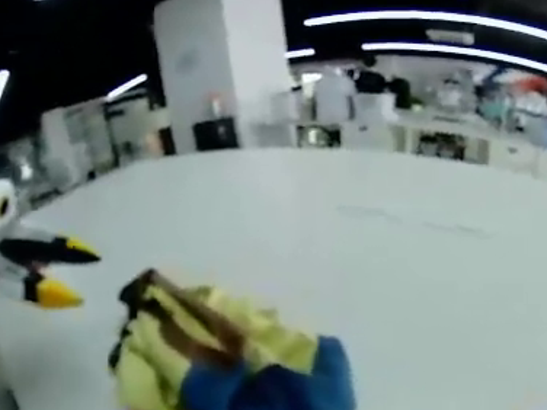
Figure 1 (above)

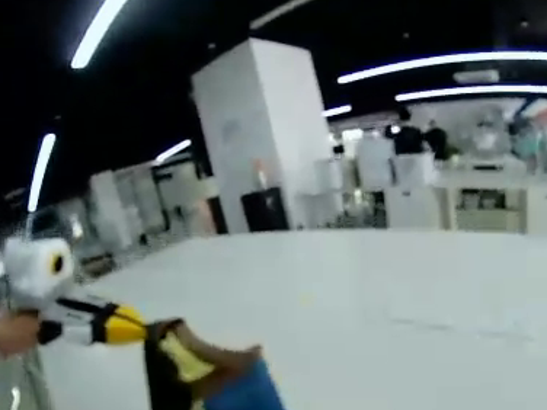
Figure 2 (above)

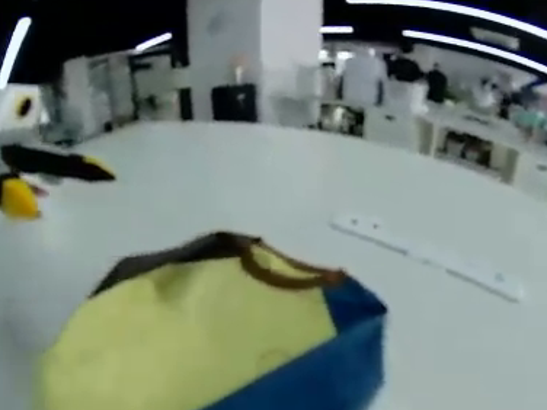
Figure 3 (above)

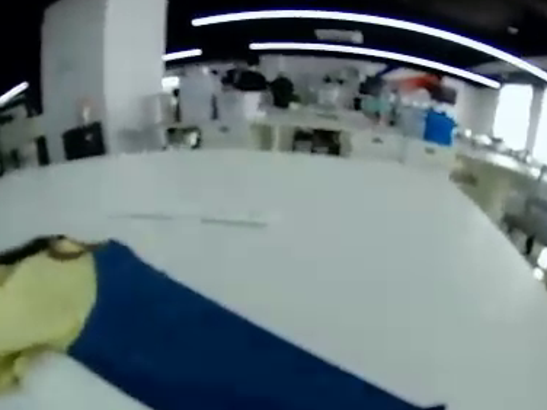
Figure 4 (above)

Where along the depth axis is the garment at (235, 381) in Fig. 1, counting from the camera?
around 0.18 m
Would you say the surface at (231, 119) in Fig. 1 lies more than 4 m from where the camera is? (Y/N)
N
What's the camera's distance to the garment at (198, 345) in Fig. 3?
around 0.25 m
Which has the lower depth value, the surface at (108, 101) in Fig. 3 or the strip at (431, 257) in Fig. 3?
the strip at (431, 257) in Fig. 3
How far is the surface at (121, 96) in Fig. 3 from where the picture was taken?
around 5.48 m
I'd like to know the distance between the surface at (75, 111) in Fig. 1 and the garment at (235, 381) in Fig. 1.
around 6.62 m
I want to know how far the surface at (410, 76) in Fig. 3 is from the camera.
around 3.76 m
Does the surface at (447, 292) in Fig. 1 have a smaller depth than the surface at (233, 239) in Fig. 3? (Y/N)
Y
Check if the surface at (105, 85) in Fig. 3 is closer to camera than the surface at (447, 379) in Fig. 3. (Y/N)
N
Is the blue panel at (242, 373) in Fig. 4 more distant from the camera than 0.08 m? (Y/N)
Y
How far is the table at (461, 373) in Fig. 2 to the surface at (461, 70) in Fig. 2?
around 6.67 m
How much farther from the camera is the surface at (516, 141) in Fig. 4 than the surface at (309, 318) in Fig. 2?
4.10 m
